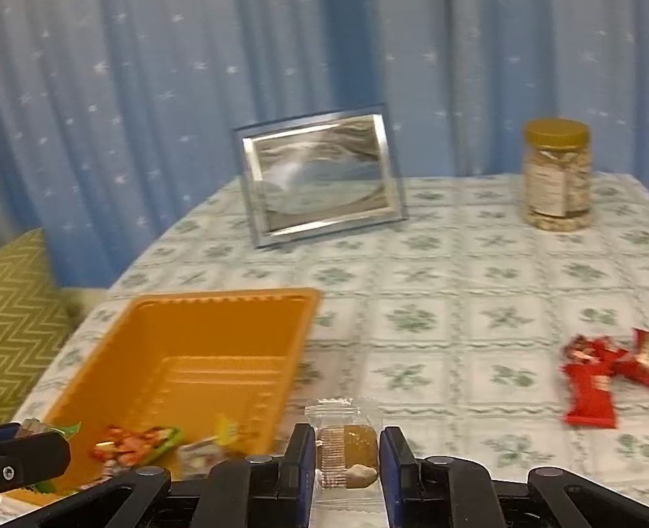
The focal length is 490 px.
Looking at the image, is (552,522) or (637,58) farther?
(637,58)

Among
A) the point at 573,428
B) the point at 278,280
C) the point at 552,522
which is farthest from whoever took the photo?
the point at 278,280

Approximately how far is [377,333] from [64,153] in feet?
3.339

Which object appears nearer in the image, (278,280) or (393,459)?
(393,459)

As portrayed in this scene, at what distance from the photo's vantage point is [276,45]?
88.3cm

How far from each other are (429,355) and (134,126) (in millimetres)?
860

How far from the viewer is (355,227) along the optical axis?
0.717m

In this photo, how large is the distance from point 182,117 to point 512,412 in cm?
88.0

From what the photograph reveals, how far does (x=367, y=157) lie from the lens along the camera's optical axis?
0.699 meters

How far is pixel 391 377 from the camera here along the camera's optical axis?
444 mm

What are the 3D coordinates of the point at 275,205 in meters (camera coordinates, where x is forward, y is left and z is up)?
(0.699, 0.069, 0.083)

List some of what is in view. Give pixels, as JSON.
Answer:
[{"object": "clear-wrapped snack", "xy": [347, 451]}]

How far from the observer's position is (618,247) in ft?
1.868

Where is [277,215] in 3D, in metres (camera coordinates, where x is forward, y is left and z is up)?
(0.701, 0.066, 0.069)

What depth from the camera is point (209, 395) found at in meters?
0.461

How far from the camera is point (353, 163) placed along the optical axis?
69.9 centimetres

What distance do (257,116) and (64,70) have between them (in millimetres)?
508

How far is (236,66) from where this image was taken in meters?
0.911
